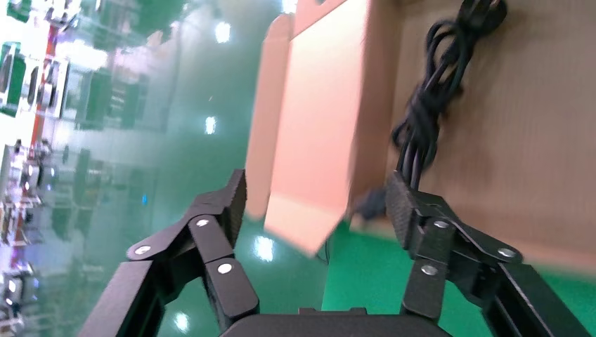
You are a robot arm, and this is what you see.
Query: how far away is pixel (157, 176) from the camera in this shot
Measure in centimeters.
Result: Looks like 181 centimetres.
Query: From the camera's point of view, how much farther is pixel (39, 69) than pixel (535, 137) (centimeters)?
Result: Approximately 317 centimetres.
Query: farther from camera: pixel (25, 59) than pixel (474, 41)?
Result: yes
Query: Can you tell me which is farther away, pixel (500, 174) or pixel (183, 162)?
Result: Pixel (183, 162) is further.
